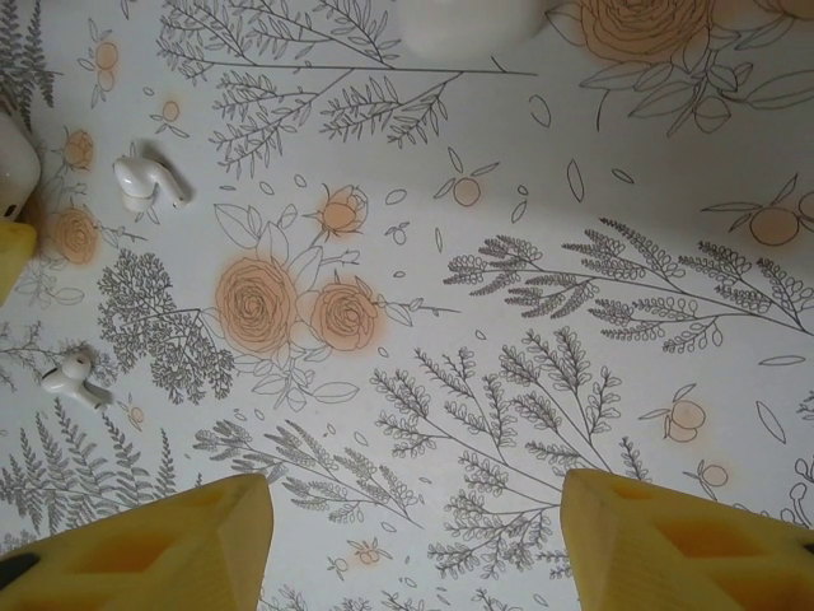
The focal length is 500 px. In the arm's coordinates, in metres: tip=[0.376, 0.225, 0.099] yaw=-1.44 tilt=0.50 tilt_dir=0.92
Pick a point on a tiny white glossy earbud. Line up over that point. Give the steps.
Tiny white glossy earbud: pixel (64, 381)
Going straight down, the gripper lands at: (502, 385)
Offset right in the picture ≈ -0.208 m
Offset up in the picture ≈ -0.012 m
Picture right, in the arm's axes = (cos(yaw), sin(yaw)) = (cos(-1.44), sin(-1.44)) = (0.130, -0.991)
Picture up, in the arm's axes = (-sin(yaw), cos(yaw)) = (0.991, 0.130)
Move = offset right × picture right + offset up × picture up = -0.208 × (0.130, -0.991) + (-0.012) × (0.991, 0.130) = (-0.039, 0.205) m
New position = tip + move = (0.376, 0.225) + (-0.039, 0.205) = (0.337, 0.430) m
Distance to move = √((-0.039)² + 0.205²) = 0.209 m
Already lined up (within 0.02 m)? 0.209 ≥ 0.02, so no
